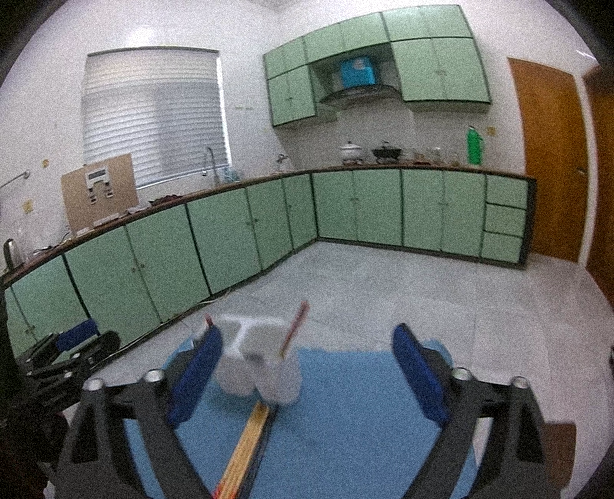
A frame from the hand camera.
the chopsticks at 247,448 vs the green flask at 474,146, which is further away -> the green flask
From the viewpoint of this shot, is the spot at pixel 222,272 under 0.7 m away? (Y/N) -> N
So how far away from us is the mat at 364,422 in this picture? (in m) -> 0.27 m
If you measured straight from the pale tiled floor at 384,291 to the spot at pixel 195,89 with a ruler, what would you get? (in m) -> 2.39 m
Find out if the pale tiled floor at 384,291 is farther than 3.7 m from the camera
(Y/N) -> N
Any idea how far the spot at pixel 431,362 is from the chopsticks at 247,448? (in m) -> 0.30 m
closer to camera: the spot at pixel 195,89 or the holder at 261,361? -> the holder at 261,361
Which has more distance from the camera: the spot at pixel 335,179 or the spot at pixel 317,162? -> the spot at pixel 317,162
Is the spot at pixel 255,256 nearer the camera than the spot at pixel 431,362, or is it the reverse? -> the spot at pixel 431,362
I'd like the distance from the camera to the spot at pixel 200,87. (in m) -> 1.62 m
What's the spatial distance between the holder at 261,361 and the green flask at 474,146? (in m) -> 2.00 m
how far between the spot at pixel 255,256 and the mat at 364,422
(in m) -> 1.68 m
